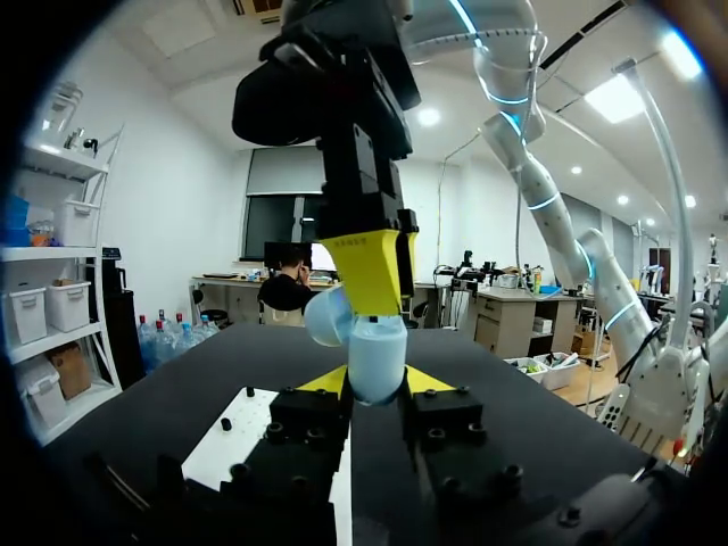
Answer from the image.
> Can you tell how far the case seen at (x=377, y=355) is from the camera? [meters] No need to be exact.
Approximately 0.10 meters.
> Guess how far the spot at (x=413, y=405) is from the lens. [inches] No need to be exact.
The camera is 3 inches from the spot at (x=413, y=405).
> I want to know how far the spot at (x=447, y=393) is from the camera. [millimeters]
83 millimeters or so.
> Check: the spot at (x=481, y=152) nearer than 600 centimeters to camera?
yes
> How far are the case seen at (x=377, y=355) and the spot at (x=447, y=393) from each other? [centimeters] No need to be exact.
Somewhere around 3 centimeters.
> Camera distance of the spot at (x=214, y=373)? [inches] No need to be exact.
Estimated at 12 inches.
